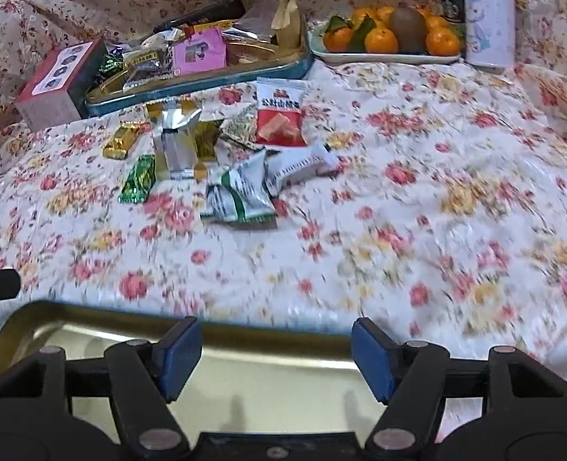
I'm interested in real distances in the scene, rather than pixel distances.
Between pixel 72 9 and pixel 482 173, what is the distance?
63.6 centimetres

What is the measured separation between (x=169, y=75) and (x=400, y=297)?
0.38 m

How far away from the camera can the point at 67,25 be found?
0.53 meters

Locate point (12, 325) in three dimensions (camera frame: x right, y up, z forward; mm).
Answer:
(-226, -80, 269)

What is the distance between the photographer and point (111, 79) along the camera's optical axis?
0.47 metres

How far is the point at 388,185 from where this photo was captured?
0.31 metres

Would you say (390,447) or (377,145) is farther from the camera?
(377,145)

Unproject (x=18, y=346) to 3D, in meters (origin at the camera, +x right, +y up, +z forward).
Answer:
(-0.227, -0.100, 0.277)

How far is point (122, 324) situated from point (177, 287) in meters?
0.05

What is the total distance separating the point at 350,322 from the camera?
9.55 inches

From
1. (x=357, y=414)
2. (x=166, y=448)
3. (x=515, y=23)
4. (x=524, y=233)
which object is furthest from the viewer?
(x=515, y=23)

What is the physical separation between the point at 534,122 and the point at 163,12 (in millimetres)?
563

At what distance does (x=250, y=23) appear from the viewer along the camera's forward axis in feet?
1.58

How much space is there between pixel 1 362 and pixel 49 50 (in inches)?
20.05

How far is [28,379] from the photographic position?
71 millimetres

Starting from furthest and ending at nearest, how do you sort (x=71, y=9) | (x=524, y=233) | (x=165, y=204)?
(x=71, y=9), (x=165, y=204), (x=524, y=233)

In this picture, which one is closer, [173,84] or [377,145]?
[377,145]

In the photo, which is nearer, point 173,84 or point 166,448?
point 166,448

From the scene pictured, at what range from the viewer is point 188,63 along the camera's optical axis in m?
0.45

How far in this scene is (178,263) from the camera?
0.980 ft

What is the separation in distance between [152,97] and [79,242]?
0.704 feet

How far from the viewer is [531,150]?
309 mm

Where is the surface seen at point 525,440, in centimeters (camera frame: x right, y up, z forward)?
(3.9, -3.4, 4.9)
